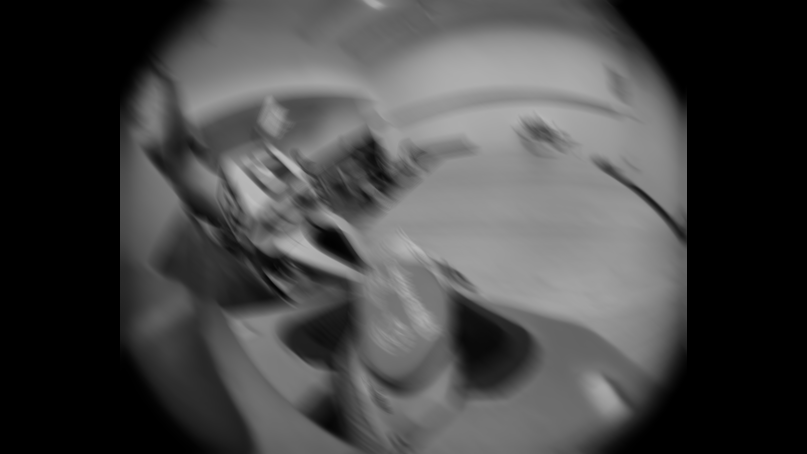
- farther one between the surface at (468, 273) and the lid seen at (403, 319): the surface at (468, 273)
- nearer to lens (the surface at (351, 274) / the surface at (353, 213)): the surface at (351, 274)
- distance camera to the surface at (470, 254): 0.150 m
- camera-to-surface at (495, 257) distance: 0.134 m
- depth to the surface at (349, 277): 0.129 m
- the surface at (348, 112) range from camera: 2.389 m
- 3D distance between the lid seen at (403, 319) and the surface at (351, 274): 0.079 m
